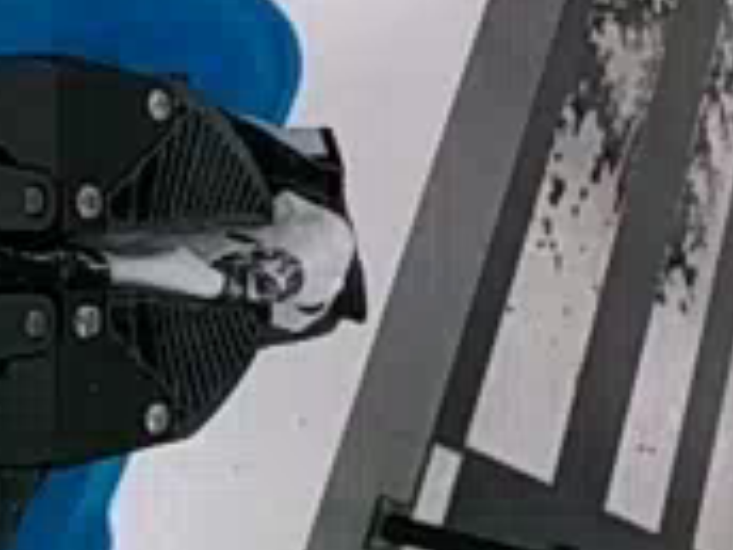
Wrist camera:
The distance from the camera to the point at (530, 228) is 2.08 m.
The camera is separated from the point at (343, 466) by 1.67 m.
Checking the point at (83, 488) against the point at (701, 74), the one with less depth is the point at (83, 488).
